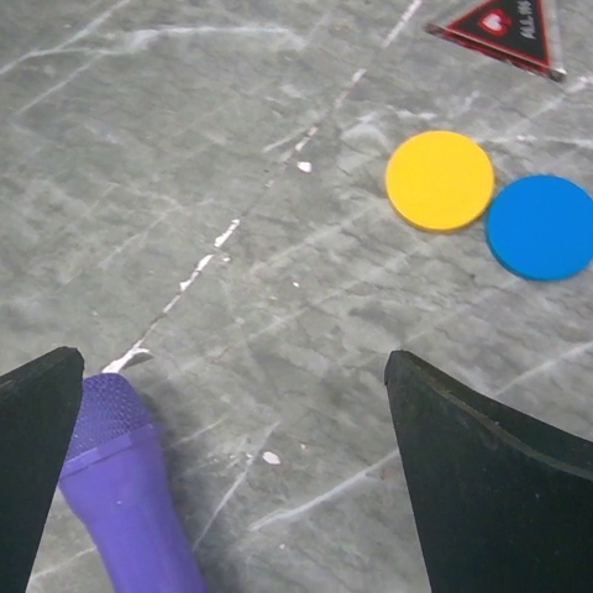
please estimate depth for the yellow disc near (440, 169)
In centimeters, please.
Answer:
Around 25.6 centimeters.
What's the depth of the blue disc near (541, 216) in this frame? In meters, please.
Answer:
Roughly 0.245 meters.
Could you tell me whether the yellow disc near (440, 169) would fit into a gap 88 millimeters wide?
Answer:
Yep.
